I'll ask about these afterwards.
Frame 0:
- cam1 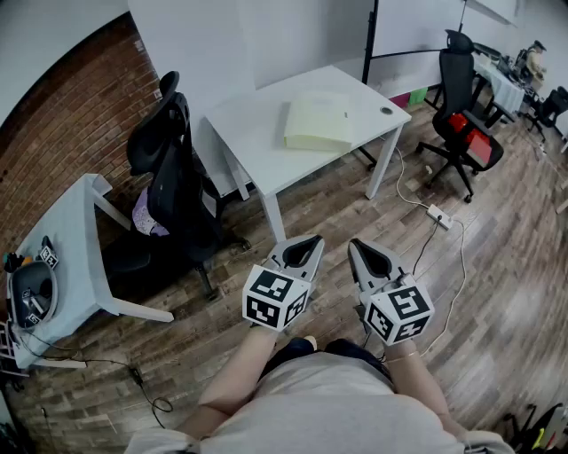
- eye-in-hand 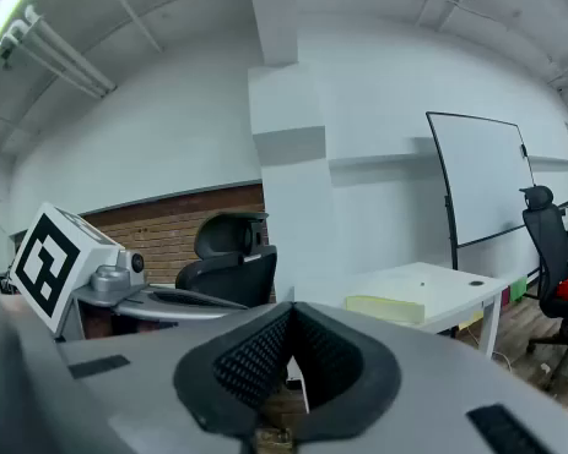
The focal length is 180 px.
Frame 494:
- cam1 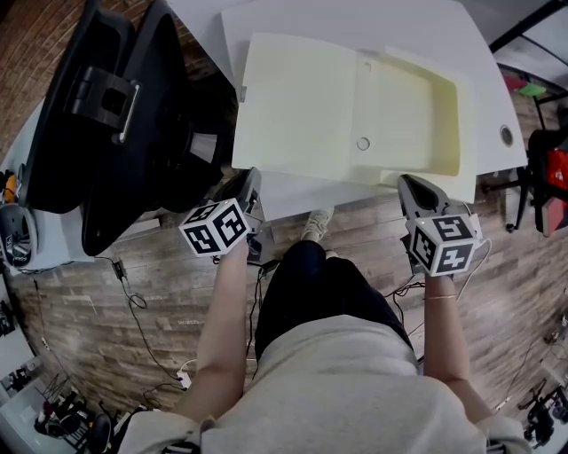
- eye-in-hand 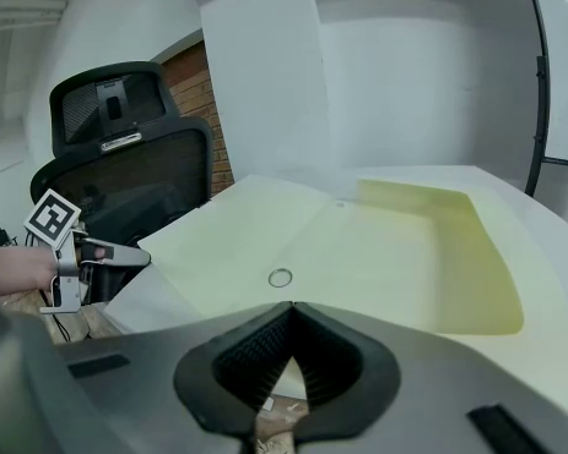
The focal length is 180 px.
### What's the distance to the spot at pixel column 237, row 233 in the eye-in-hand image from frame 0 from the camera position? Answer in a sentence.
The estimated depth of the spot at pixel column 237, row 233 in the eye-in-hand image from frame 0 from the camera is 63.9 cm.

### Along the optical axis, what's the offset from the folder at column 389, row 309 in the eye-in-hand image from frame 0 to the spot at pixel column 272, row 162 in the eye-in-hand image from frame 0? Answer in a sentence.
From the viewpoint, the spot at pixel column 272, row 162 in the eye-in-hand image from frame 0 is farther than the folder at column 389, row 309 in the eye-in-hand image from frame 0 by approximately 58.6 cm.

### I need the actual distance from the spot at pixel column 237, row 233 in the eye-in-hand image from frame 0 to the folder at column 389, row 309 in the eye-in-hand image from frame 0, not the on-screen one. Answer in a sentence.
A straight line from the spot at pixel column 237, row 233 in the eye-in-hand image from frame 0 to the folder at column 389, row 309 in the eye-in-hand image from frame 0 would be 53.8 cm long.

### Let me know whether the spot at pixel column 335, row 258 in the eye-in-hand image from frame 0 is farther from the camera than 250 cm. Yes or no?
No.

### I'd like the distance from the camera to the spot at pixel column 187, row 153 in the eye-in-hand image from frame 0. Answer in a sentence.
Looking through the camera, the spot at pixel column 187, row 153 in the eye-in-hand image from frame 0 is about 117.5 cm away.

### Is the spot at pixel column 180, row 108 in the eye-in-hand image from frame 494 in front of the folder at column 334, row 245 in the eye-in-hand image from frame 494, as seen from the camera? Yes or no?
No.

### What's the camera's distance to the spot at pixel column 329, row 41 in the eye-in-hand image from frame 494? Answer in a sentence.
The spot at pixel column 329, row 41 in the eye-in-hand image from frame 494 sits 48.6 cm from the camera.

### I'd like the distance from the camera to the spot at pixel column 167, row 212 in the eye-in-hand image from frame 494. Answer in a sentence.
From the look of it, the spot at pixel column 167, row 212 in the eye-in-hand image from frame 494 is 54.1 cm from the camera.

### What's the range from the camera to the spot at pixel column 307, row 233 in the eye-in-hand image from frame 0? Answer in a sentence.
Relative to the camera, the spot at pixel column 307, row 233 in the eye-in-hand image from frame 0 sits at a depth of 105.0 cm.

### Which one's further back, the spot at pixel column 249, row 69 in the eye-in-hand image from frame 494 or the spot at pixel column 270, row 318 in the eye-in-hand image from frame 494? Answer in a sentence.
In terms of distance to the camera, between the spot at pixel column 249, row 69 in the eye-in-hand image from frame 494 and the spot at pixel column 270, row 318 in the eye-in-hand image from frame 494 the larger belongs to the spot at pixel column 249, row 69 in the eye-in-hand image from frame 494.

